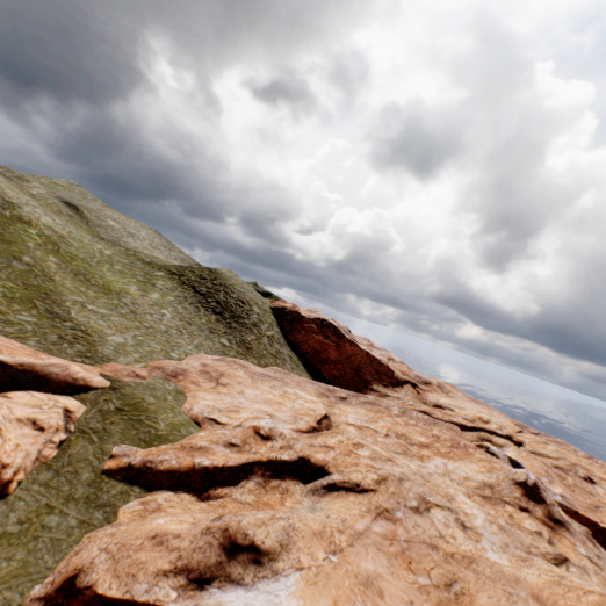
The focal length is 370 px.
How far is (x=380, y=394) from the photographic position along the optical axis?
185 ft

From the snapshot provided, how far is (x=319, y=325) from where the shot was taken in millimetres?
59242

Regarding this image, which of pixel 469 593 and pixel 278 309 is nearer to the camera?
pixel 469 593

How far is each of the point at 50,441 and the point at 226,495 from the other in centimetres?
987

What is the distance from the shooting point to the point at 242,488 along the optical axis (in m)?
20.7

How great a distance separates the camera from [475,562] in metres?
19.7

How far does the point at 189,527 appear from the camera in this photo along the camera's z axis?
16376 millimetres

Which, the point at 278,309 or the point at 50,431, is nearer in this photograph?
the point at 50,431

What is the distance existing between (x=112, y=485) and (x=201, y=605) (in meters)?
10.0

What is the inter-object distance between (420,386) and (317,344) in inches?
838

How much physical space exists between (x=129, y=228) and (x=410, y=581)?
7647 cm

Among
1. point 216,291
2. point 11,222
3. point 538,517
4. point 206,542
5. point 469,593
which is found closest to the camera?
point 206,542

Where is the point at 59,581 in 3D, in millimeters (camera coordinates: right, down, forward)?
(-9493, 10886, 13579)

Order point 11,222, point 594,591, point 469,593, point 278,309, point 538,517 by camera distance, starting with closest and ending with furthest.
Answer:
point 469,593 < point 594,591 < point 538,517 < point 11,222 < point 278,309

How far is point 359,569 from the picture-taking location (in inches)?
592

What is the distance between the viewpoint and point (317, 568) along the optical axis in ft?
46.2

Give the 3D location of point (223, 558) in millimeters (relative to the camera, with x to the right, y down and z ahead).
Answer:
(-3131, 10097, 13891)

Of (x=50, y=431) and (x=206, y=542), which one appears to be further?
(x=50, y=431)

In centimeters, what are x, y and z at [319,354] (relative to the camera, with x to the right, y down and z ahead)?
(256, 833, 5770)

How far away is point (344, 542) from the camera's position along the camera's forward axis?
52.0ft

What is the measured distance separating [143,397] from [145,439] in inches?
158

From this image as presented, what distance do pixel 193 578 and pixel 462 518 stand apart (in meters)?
18.1

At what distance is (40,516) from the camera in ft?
52.4
